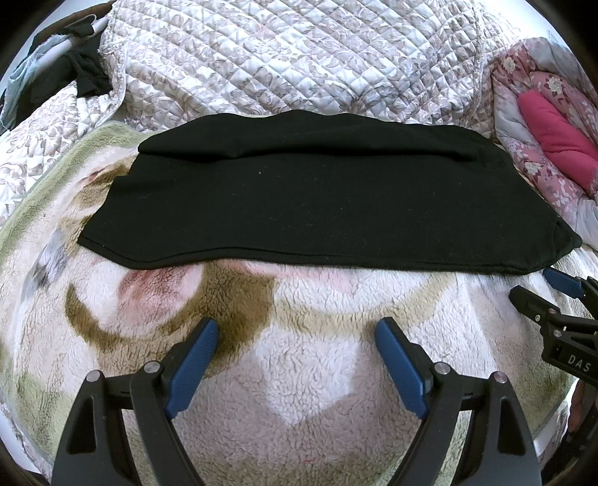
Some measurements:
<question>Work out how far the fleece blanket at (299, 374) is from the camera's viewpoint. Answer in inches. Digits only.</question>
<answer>3.8</answer>
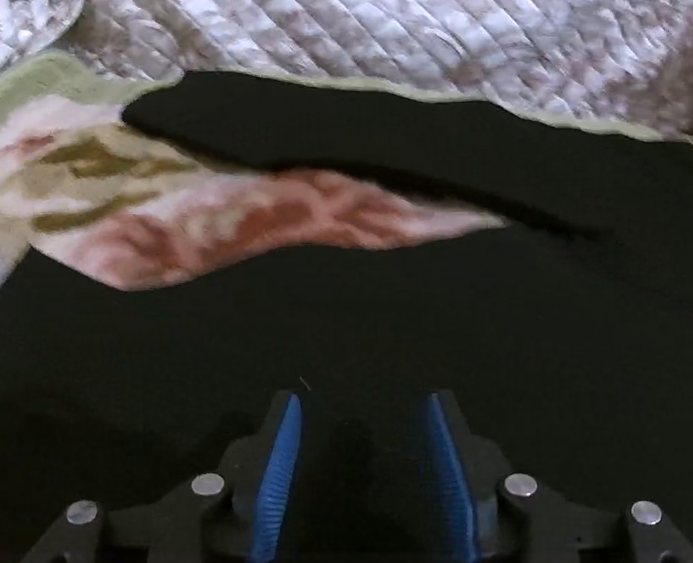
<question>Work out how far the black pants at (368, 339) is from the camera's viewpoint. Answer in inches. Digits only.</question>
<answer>7.1</answer>
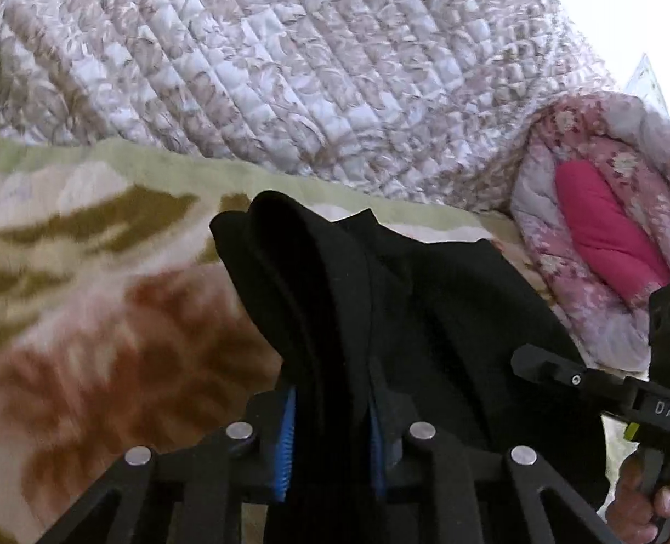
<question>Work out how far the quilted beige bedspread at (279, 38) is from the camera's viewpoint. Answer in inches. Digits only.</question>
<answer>12.7</answer>
